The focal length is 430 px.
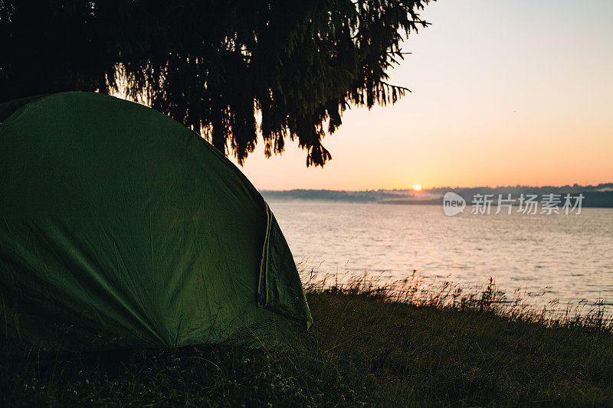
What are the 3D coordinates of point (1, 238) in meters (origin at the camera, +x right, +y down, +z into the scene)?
(-2.30, 0.26, 3.23)

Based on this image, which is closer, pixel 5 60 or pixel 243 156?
pixel 5 60

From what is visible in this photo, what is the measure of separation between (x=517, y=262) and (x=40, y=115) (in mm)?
21890

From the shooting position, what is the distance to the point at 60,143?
358 cm

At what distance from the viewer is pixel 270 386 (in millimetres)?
2941

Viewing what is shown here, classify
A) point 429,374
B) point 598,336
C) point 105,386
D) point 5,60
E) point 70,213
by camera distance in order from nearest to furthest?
point 105,386, point 70,213, point 429,374, point 5,60, point 598,336

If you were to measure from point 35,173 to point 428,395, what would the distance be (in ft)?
12.1

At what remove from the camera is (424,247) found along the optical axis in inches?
1103

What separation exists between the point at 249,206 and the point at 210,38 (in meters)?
2.70

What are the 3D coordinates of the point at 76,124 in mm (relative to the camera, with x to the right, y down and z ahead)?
(-1988, -688, 3711)

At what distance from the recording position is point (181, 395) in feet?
9.35

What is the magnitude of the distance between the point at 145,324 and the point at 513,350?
13.9ft

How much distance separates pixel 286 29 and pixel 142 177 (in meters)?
2.77

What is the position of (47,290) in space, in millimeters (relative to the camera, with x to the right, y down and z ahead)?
(-1951, 653, 3242)

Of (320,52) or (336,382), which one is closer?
(336,382)

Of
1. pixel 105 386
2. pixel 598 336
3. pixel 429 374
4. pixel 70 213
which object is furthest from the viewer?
pixel 598 336

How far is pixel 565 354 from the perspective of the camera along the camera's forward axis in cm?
529

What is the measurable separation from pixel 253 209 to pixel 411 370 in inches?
85.5

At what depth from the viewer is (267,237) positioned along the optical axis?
4117 mm

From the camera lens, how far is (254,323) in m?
3.93

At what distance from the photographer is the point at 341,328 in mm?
4902

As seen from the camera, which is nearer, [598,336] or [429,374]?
[429,374]

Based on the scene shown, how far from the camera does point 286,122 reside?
6918 mm
